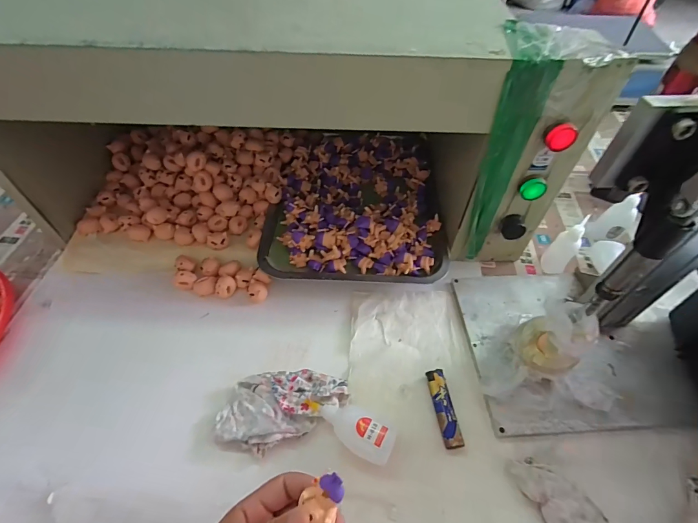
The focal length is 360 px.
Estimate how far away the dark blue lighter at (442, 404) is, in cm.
39.1
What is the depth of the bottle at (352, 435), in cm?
37.4
